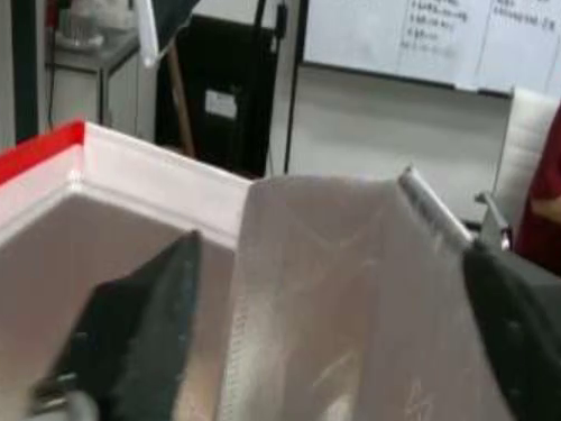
Prompt: How far is the surface at (389, 144) from me, looking through this camera? A rough figure will do.
Response: roughly 9 ft

Prompt: Is the surface at (327, 162) further away from the camera than the surface at (382, 20)?
Response: yes

Prompt: Where along the depth axis is the surface at (378, 80), counting from the camera? A rough figure will do.
Response: roughly 8 ft

Prompt: How far do you reckon the surface at (389, 144) is from the surface at (307, 55)? A rough figure will do.
Response: roughly 2 ft

Prompt: What distance separates the surface at (307, 55) from the camera? A rough figure will do.
Response: roughly 8 ft

